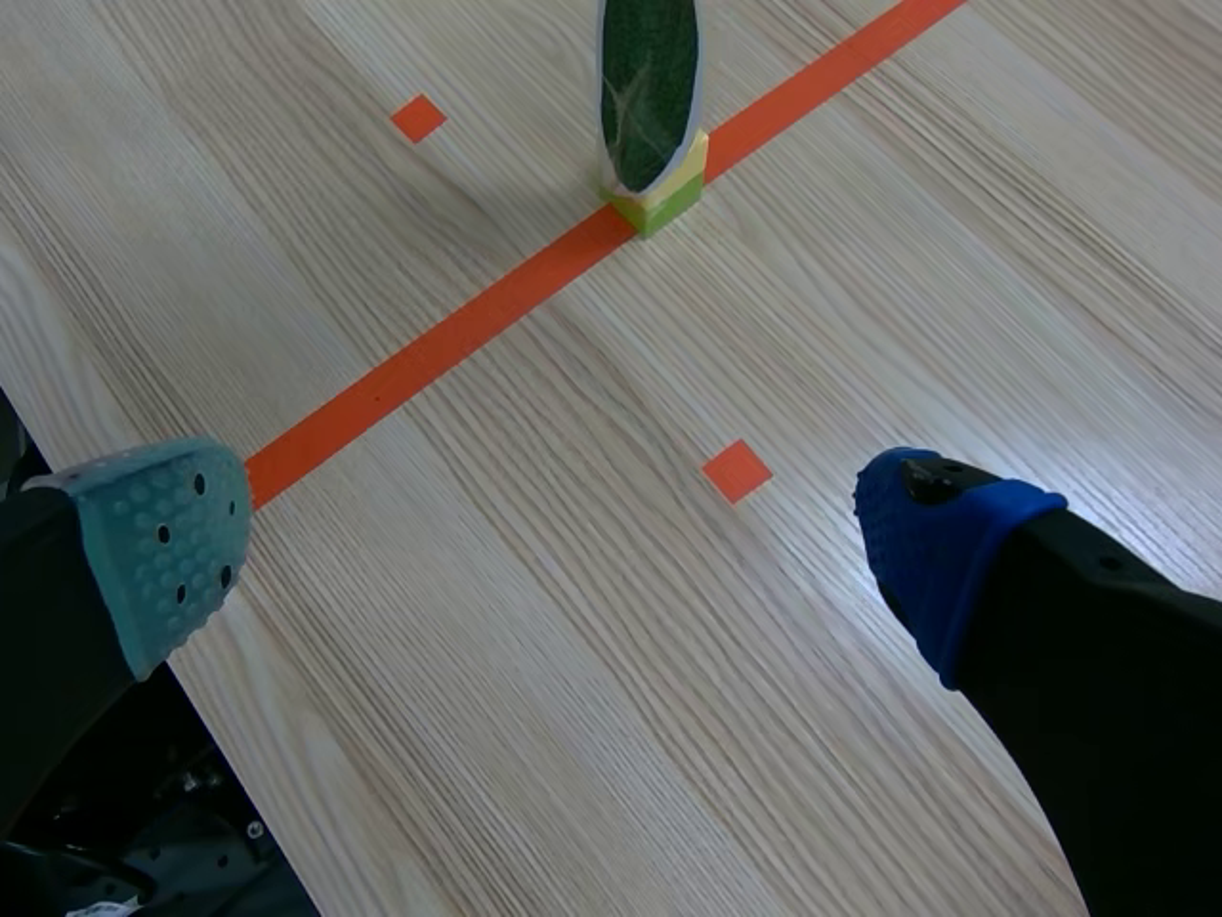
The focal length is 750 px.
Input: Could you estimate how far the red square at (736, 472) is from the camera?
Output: 28.9 cm.
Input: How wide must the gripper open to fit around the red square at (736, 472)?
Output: 2.0 cm.
